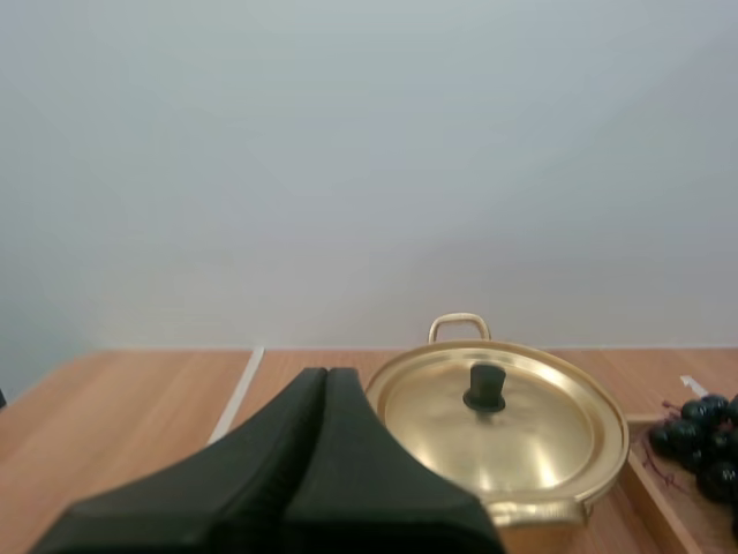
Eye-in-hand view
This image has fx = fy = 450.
- Find the distance between the black knob at (484, 387) and the camera. I need it in cm. Number only.
= 28.4
- Tell me the width of the black knob at (484, 387) in the real world. I need it in cm. Number only.
= 2.1
- The black knob at (484, 387): how long (cm)? Number only.
= 3.1
